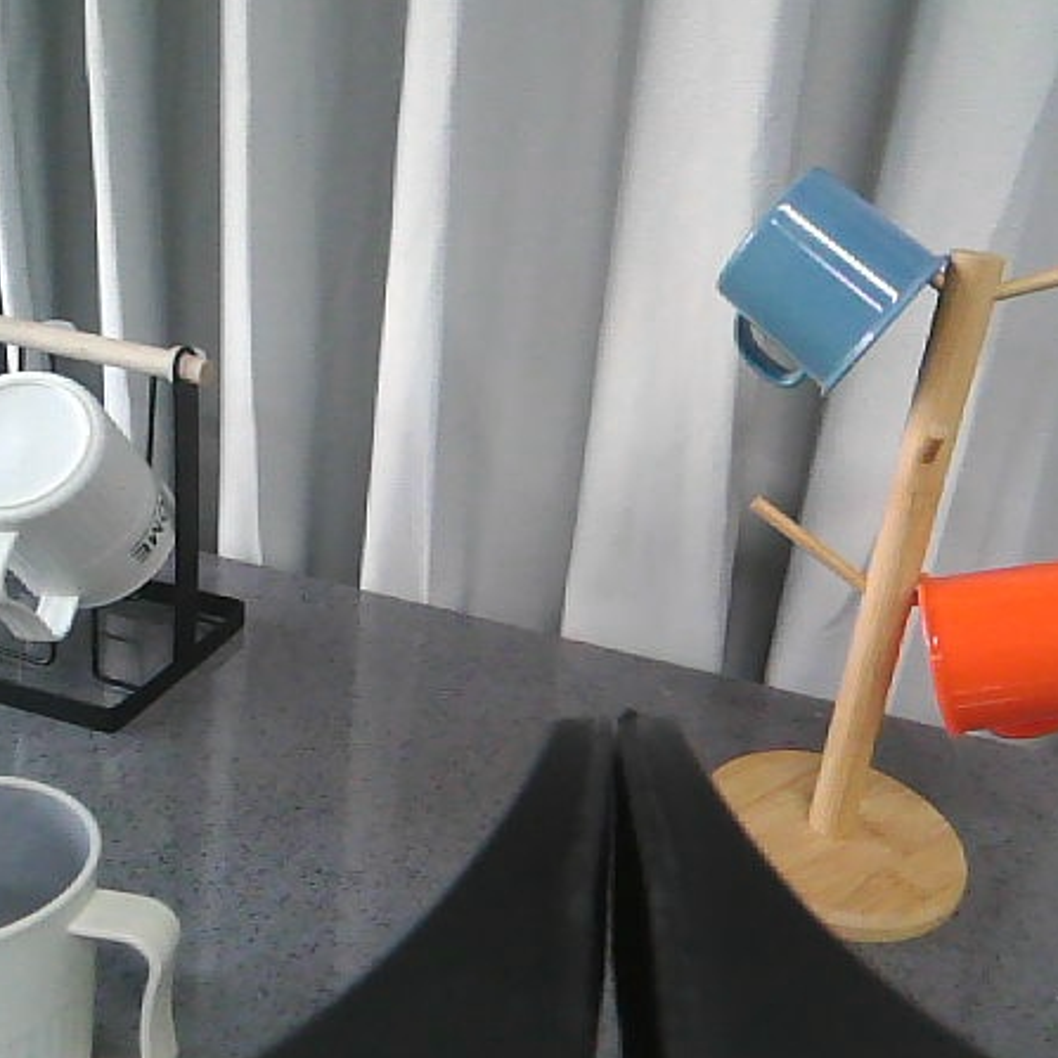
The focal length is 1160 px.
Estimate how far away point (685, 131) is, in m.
0.639
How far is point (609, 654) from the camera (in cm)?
71.7
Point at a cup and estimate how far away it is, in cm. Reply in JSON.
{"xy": [820, 278], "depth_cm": 47.3}
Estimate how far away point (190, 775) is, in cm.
55.5
